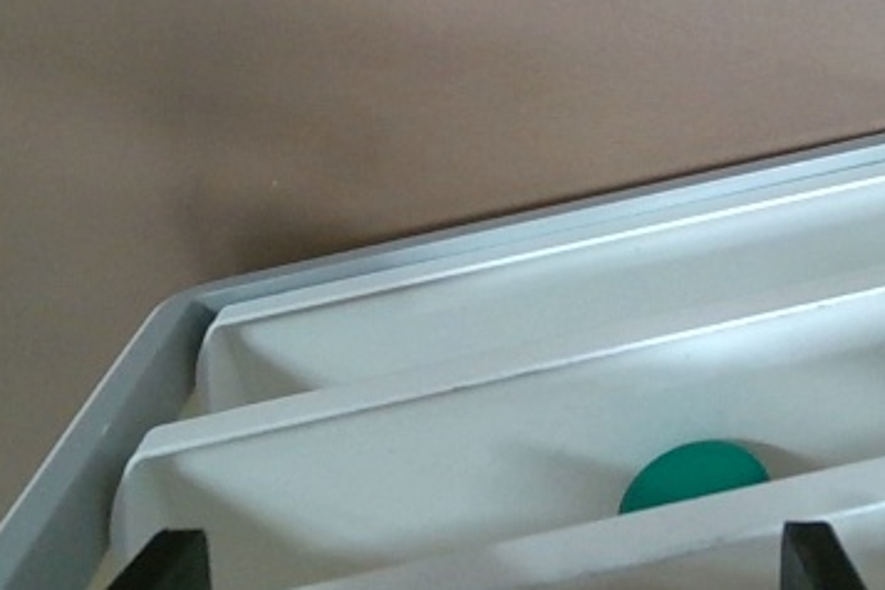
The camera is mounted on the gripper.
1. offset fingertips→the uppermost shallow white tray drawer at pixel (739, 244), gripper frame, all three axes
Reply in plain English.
7 cm to the right, 3 cm up and 14 cm forward, relative to the hand.
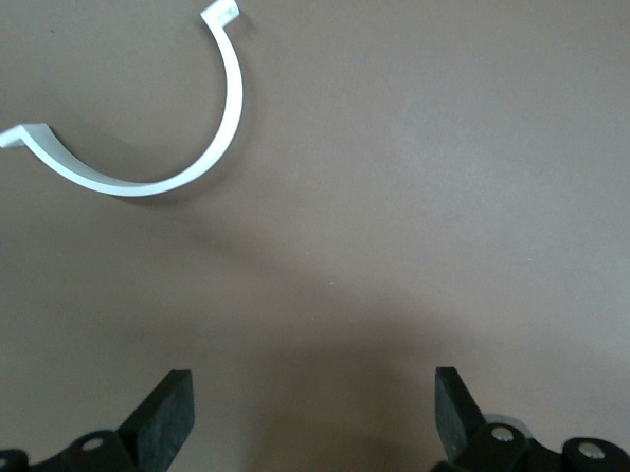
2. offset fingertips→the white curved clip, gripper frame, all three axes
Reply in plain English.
21 cm to the left, 11 cm up and 14 cm forward, relative to the hand.
